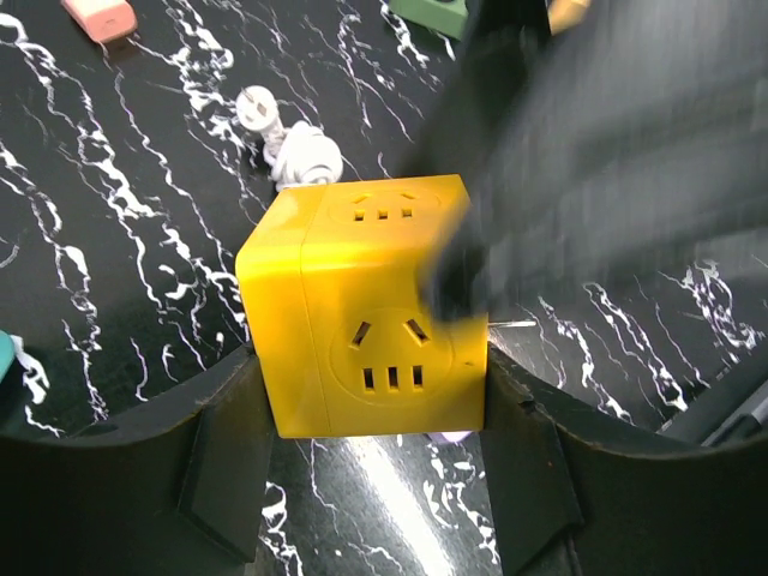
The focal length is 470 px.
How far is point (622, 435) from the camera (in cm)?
7.6
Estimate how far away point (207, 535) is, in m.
0.084
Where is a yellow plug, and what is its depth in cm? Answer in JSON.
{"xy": [358, 363], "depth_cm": 11.7}
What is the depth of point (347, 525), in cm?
32.9
